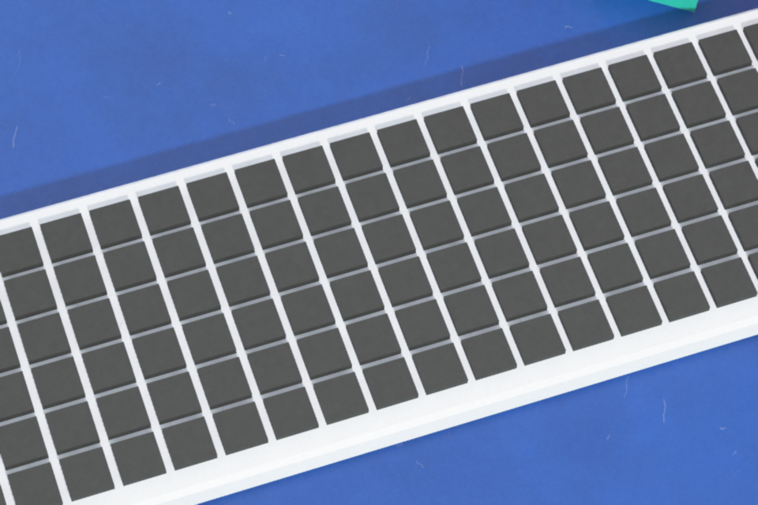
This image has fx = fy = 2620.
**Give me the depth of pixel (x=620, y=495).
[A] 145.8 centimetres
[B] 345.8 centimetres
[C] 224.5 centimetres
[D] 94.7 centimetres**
[D] 94.7 centimetres

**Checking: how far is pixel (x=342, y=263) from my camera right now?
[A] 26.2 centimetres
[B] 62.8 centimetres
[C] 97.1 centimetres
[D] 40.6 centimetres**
[C] 97.1 centimetres

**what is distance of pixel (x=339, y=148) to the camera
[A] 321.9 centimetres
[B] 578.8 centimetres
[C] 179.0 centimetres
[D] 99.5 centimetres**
[D] 99.5 centimetres

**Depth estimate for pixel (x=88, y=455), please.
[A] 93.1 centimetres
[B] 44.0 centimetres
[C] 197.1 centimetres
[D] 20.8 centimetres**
[A] 93.1 centimetres

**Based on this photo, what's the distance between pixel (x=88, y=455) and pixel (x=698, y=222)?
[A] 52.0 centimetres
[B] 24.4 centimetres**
[B] 24.4 centimetres

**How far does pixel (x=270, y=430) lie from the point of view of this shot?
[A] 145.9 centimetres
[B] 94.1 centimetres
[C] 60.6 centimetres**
[B] 94.1 centimetres

